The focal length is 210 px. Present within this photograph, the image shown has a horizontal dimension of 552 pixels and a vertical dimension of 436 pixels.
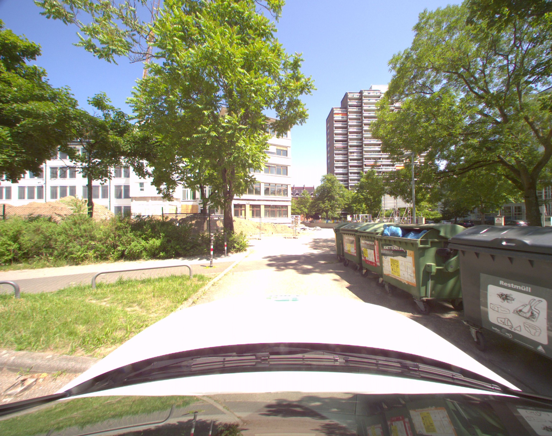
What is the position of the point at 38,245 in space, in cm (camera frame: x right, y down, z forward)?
(-868, 102, 742)

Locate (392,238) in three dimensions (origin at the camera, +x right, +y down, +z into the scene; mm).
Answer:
(2121, 413, 3894)

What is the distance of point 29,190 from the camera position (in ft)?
140

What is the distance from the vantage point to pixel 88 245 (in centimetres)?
778

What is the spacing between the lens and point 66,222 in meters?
7.61

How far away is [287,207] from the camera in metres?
41.7

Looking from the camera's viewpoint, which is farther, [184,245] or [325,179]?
[325,179]

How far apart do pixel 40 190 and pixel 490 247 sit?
65.5 m

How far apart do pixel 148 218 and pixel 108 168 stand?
2546 mm

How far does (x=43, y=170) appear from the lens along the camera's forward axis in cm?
900

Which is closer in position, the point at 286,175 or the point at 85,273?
the point at 85,273

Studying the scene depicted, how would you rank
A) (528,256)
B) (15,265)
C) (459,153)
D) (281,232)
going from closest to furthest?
(528,256)
(15,265)
(459,153)
(281,232)

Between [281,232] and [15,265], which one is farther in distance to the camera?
[281,232]

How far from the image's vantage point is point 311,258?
8.07m

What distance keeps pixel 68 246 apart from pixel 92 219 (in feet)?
5.50

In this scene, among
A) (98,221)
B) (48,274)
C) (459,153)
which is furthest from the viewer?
(459,153)

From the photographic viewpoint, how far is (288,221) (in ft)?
136

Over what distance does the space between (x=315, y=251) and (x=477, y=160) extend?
11702mm

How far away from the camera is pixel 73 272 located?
5654mm

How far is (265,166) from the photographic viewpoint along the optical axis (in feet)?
28.2

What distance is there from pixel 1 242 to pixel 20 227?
0.65 m

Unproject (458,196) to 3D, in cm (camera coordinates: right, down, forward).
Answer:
(1539, -170, 1781)

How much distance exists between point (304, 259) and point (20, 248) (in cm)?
1015
